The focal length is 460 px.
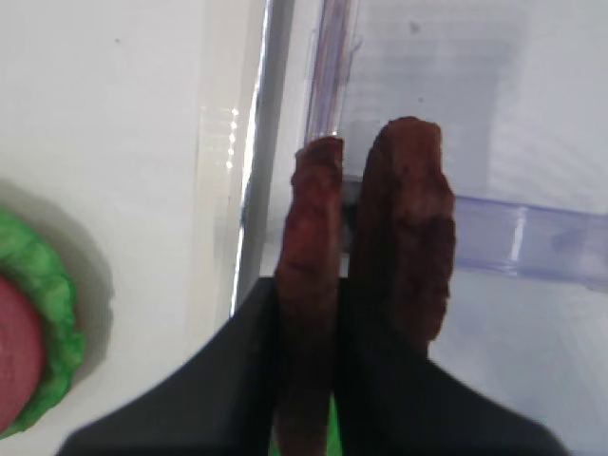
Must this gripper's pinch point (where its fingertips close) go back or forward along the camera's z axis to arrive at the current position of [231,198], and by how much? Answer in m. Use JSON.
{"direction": "forward", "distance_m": 0.084}

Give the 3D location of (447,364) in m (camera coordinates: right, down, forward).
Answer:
(0.069, 0.074, 0.229)

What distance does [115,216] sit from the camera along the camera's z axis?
0.207 meters

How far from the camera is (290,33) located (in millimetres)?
195

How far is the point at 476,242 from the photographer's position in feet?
0.706

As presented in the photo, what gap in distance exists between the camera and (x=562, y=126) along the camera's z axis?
0.670ft

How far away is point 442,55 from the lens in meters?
0.198

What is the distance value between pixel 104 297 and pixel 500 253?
184 millimetres

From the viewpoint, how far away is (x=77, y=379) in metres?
0.222

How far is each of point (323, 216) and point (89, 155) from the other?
13.9 centimetres

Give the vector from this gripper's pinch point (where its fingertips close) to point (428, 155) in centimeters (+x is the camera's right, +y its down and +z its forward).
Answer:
(3.5, -4.1, 0.8)

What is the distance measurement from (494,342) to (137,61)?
0.679ft

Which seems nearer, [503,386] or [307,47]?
[307,47]

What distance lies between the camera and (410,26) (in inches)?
7.68

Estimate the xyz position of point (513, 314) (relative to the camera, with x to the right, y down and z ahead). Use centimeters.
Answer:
(9.9, 4.9, 22.3)

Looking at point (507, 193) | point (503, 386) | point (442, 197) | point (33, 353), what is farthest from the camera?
point (503, 386)

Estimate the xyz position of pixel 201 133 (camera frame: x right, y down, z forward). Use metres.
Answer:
(-0.045, -0.034, 0.201)

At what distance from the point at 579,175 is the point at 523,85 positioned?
0.048 m

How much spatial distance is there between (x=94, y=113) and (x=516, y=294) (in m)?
0.207

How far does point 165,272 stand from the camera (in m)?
0.213

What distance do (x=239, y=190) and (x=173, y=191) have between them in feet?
0.096

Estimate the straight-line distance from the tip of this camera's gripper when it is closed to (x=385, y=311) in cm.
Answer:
2.2

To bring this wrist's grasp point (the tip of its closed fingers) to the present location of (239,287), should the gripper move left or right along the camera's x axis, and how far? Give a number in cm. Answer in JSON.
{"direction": "left", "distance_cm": 3.1}

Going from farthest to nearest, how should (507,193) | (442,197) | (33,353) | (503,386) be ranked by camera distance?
1. (503,386)
2. (507,193)
3. (33,353)
4. (442,197)

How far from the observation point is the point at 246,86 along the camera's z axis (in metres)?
0.197

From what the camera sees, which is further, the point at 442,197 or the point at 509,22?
the point at 509,22

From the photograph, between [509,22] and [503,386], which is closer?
[509,22]
